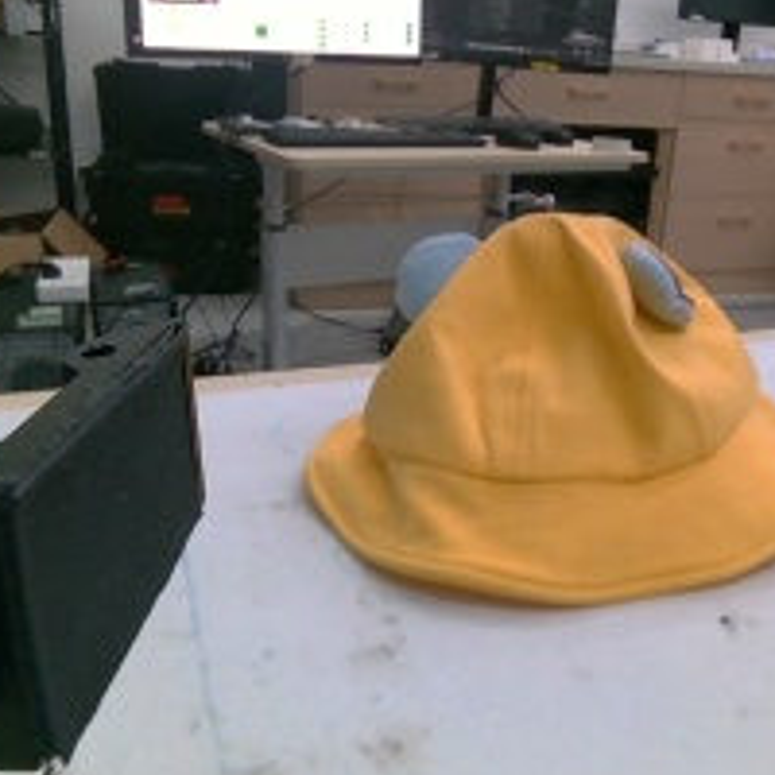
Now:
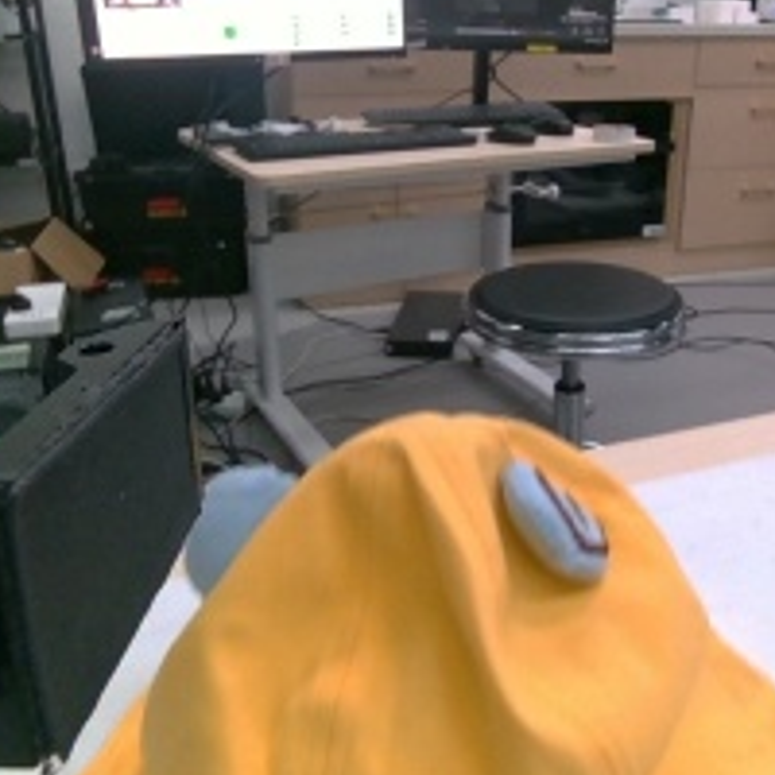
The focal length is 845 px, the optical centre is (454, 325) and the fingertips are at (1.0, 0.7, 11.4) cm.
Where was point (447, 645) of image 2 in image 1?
[594, 342]
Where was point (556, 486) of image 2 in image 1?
[659, 259]
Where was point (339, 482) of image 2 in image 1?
[514, 242]
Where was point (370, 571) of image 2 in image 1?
[534, 303]
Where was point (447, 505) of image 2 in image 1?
[597, 252]
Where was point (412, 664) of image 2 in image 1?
[569, 354]
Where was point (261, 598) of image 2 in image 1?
[463, 310]
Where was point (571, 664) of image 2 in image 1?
[676, 364]
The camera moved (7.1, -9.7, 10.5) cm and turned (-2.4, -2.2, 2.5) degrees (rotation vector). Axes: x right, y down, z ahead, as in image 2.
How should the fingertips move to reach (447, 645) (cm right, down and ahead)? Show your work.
Same point in image 1: (594, 342)
Lens distortion: small
With the camera's turn undone = (594, 342) rotated by (2.4, 2.2, -2.5) degrees = (627, 300)
Shift in y = 300 − 645 = -345 px
Pixels from centre = 300 − 325 = -25 px
Depth = (focal length × move down − pixels from centre × move ahead) / shift = (845 × (-9.7) − (-25) × 10.5) / (-345) = (-8196.5 − (-262.5)) / (-345) = -7934 / (-345) = 23.0 cm
Right of the camera = (x − centre x) × depth / focal length = (447 − 454) × 23.0 / 845 = -0.2 cm
Down from the camera = (y − centre y) × depth / focal length = (645 − 325) × 23.0 / 845 = 8.7 cm
Offset = (right, down, depth) − fingertips = (-0.2, 8.7, 23.0) − (1.0, 0.7, 11.4) = (-1.2, 8.0, 11.6) cm
Is that point where the fingertips would close? no
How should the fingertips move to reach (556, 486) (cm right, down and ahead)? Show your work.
Same point in image 1: (659, 259)
Lens distortion: small
With the camera's turn undone = (659, 259) rotated by (2.4, 2.2, -2.5) degrees = (691, 213)
Shift in y = 213 − 486 = -273 px
Pixels from centre = 213 − 325 = -112 px
Depth = (focal length × move down − pixels from centre × move ahead) / shift = (845 × (-9.7) − (-112) × 10.5) / (-273) = (-8196.5 − (-1176)) / (-273) = -7020.5 / (-273) = 25.7 cm
Right of the camera = (x − centre x) × depth / focal length = (556 − 454) × 25.7 / 845 = 3.1 cm
Down from the camera = (y − centre y) × depth / focal length = (486 − 325) × 25.7 / 845 = 4.9 cm
Offset = (right, down, depth) − fingertips = (3.1, 4.9, 25.7) − (1.0, 0.7, 11.4) = (2.1, 4.2, 14.3) cm
Is that point where the fingertips would close? no
